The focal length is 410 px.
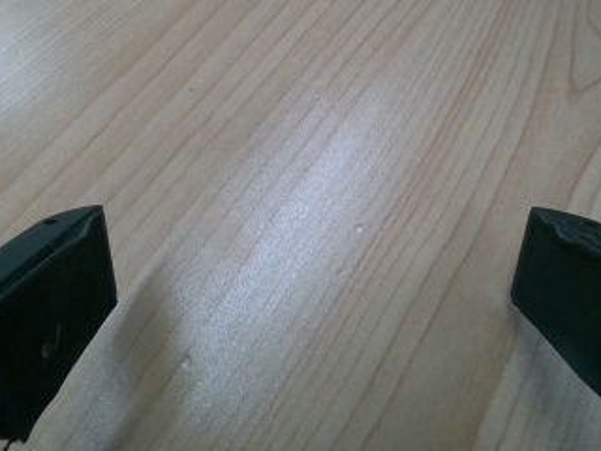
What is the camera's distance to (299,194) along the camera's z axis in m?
0.116

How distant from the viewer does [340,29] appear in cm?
14.3

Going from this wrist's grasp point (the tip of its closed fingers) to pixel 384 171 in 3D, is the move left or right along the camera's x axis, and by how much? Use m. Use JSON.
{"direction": "right", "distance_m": 0.018}

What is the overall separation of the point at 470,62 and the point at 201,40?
0.301 feet

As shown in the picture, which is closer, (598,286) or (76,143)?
(598,286)

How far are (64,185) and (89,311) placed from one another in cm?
6.0

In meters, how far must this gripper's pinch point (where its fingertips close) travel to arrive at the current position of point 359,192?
0.016

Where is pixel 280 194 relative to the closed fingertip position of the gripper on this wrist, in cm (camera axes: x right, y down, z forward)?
(-1.2, -1.1, 0.5)

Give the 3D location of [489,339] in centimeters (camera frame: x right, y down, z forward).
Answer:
(4.6, 2.7, 10.0)

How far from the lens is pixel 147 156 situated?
12.3 cm

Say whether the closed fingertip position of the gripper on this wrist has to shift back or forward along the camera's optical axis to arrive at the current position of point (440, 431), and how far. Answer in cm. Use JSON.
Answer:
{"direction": "back", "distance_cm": 2.0}

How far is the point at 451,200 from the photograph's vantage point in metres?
0.115

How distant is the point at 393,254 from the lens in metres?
0.109

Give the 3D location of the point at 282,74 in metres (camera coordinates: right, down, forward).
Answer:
(-0.006, -0.050, 0.135)

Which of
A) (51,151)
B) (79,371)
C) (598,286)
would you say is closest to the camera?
(598,286)

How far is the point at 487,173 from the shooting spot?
118mm

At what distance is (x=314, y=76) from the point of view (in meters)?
0.135

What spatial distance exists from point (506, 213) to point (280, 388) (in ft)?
0.249

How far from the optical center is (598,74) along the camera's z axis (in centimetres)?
13.3

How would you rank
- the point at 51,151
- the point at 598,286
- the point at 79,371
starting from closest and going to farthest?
the point at 598,286 → the point at 79,371 → the point at 51,151

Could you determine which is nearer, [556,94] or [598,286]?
[598,286]

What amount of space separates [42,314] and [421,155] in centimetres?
10.2

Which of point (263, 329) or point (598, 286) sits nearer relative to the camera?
point (598, 286)

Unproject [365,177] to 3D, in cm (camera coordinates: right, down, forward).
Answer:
(1.9, -1.4, 11.8)

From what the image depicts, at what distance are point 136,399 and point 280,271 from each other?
46mm

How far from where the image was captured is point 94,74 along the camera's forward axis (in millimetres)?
137

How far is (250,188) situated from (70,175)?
55 millimetres
